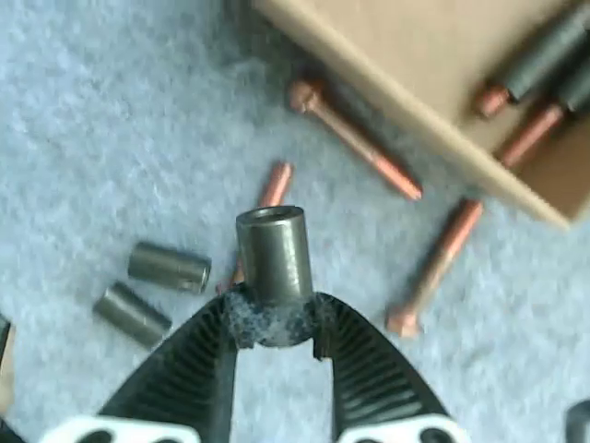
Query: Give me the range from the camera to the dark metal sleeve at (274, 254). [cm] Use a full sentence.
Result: The dark metal sleeve at (274, 254) has a depth from the camera of 10.7 cm.
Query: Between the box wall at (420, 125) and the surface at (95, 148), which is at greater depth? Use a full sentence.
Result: In this photo, of the box wall at (420, 125) and the surface at (95, 148), the more distant one is the surface at (95, 148).
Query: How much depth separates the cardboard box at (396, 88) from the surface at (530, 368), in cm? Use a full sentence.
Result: The surface at (530, 368) is more remote from the camera than the cardboard box at (396, 88) by 9.5 cm.
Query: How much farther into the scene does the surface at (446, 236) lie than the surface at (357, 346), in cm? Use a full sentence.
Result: Taking the surface at (357, 346) as the reference, the surface at (446, 236) is farther away by 9.5 cm.
